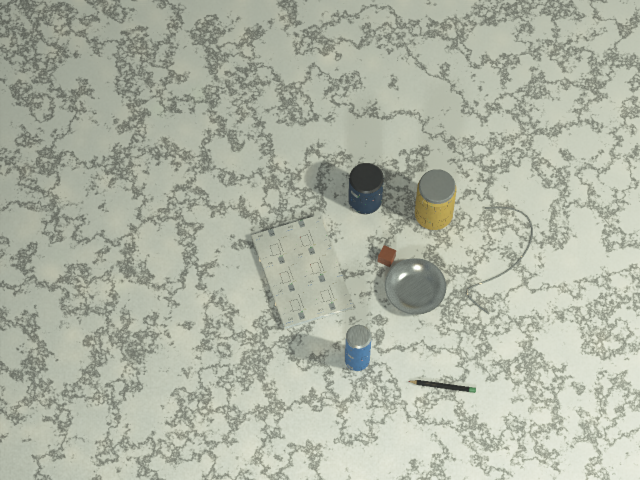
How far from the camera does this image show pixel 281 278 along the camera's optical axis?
4.70 metres

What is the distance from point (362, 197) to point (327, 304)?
0.797 ft

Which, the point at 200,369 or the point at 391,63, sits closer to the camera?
the point at 200,369

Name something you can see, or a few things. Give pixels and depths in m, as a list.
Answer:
- block [386, 256]: 4.708 m
- can [365, 188]: 4.688 m

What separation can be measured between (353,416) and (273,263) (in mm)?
384

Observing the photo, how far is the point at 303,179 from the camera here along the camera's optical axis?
15.810 ft

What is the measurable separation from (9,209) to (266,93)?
0.63 metres

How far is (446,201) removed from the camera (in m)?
4.65

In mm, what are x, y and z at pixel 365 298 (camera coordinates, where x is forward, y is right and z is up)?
(4698, 98, -125)

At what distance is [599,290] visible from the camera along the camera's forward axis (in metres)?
4.71

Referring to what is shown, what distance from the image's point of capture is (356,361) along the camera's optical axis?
4.57 meters

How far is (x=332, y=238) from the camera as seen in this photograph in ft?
15.61

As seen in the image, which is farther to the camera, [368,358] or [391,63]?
[391,63]

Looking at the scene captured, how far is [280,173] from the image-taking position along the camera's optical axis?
482.5 centimetres

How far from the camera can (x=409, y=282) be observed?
4.71m

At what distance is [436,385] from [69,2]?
1.25m

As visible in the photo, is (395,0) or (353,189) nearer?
(353,189)

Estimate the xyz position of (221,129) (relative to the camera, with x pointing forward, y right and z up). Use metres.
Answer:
(4.870, -0.219, 0.246)
